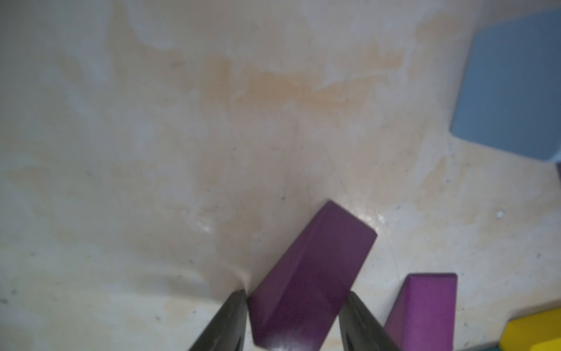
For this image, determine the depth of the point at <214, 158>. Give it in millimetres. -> Roughly 65 mm
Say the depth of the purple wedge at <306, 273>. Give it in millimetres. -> Roughly 76 mm
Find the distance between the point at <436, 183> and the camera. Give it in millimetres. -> Roughly 77 mm
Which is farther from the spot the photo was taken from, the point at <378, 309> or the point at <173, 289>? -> The point at <378, 309>
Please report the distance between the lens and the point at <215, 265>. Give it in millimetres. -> Roughly 84 mm
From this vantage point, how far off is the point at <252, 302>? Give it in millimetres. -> Roughly 88 mm
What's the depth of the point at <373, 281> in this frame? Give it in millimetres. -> Roughly 97 mm
